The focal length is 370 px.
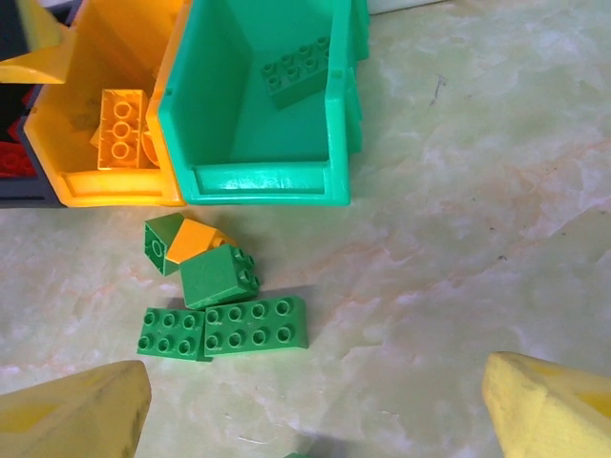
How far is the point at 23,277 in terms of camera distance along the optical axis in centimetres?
33.4

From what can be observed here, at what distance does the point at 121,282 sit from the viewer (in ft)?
0.981

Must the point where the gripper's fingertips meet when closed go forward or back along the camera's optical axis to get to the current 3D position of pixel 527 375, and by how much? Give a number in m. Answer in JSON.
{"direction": "back", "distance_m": 0.018}

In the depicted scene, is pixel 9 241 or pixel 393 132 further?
pixel 9 241

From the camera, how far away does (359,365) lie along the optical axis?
0.224 metres

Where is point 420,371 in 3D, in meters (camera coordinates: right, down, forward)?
(0.065, 0.082, 0.213)

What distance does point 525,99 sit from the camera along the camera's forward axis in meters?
0.254

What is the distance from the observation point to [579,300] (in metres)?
0.203

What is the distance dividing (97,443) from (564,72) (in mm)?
320

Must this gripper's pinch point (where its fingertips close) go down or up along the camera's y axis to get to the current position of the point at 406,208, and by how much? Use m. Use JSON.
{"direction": "up", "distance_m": 0.051}

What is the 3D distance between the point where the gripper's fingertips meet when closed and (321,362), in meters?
0.146

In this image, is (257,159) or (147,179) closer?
(147,179)

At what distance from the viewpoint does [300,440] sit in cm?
21.9

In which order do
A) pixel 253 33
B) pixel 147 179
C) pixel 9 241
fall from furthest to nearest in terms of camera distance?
pixel 9 241 → pixel 253 33 → pixel 147 179

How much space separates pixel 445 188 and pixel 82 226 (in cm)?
31.0

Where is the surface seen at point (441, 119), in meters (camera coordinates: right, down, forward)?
(0.096, -0.079, 0.268)

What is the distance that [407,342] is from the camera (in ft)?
0.726

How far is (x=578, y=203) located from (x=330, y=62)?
0.170 metres

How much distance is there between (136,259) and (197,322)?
9.9 centimetres

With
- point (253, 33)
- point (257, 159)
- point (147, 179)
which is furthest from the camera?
point (253, 33)

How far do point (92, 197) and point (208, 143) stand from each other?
10.6 cm

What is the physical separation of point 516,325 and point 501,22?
0.749ft

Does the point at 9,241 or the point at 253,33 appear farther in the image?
the point at 9,241

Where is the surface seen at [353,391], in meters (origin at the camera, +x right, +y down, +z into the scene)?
(0.027, 0.096, 0.220)

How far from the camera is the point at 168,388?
25.5cm

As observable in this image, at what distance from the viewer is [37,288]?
324mm

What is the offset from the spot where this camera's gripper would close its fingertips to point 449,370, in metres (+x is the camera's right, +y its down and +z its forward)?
(0.078, 0.044, 0.116)
